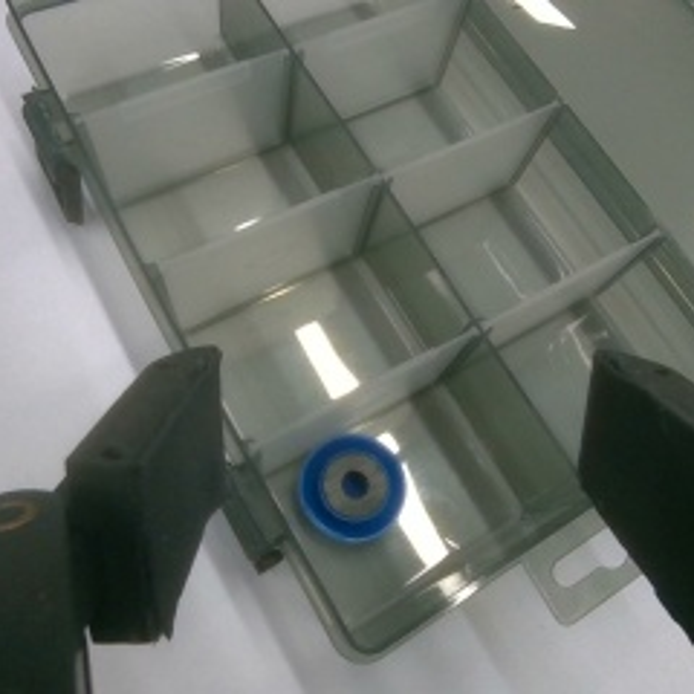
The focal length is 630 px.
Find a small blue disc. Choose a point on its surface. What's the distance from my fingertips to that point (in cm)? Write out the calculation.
Where the fingertips would meet: at (395, 383), depth ≈ 11.2 cm
Small blue disc: at (354, 484), depth ≈ 17.4 cm
Forward = object depth - fingertip depth = 17.4 - 11.2 = 6.2 cm
Right of the fingertips ≈ -0.6 cm
Down from the fingertips ≈ 3.1 cm
Distance = √(forward² + right² + down²) = √(6.2² + (-0.6)² + 3.1²) = 7.0 cm
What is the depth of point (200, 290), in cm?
16.9
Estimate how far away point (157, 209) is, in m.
0.201
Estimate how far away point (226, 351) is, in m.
0.188
